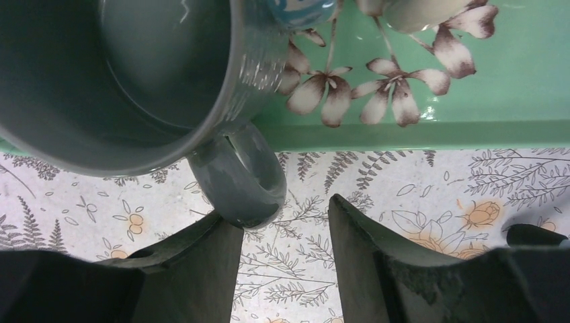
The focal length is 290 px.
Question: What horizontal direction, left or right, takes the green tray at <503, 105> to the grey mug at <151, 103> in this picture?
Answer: Left

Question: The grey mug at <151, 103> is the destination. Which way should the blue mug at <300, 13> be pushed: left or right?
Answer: Left

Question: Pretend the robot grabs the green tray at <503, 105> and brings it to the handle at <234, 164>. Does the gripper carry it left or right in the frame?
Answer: Left

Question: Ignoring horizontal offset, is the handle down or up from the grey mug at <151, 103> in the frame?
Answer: Down

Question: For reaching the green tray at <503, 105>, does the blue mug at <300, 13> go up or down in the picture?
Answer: Down

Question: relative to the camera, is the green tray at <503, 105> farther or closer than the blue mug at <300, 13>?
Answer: Farther

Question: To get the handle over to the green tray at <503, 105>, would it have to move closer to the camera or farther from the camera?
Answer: Farther

